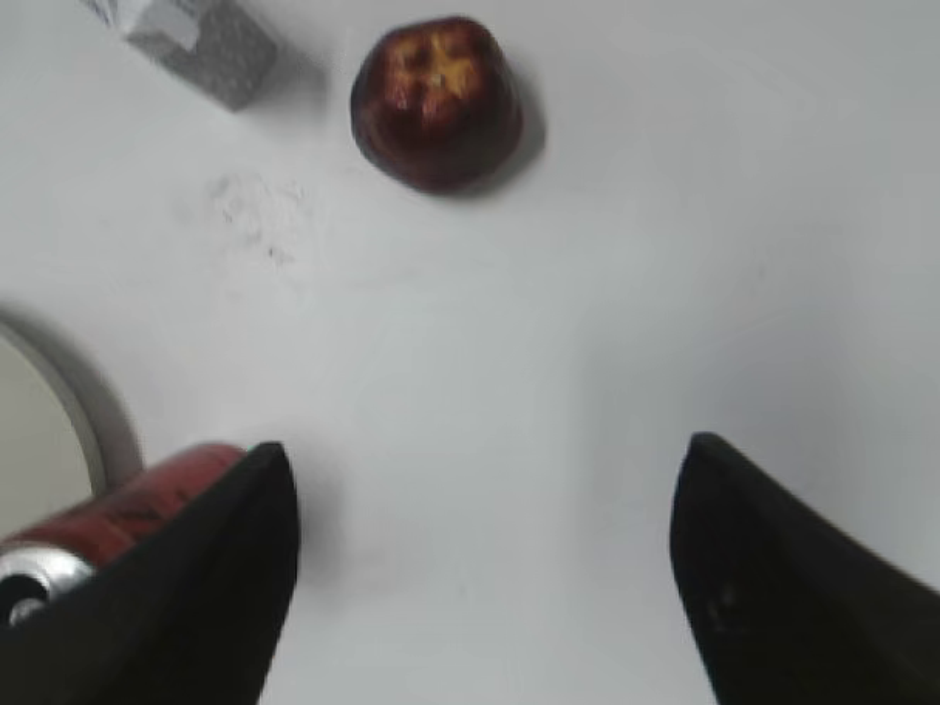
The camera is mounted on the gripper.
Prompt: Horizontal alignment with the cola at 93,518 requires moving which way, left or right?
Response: left

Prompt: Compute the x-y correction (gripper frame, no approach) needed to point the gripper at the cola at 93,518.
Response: left 132 millimetres; down 88 millimetres

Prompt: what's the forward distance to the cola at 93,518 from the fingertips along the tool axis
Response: approximately 114 millimetres

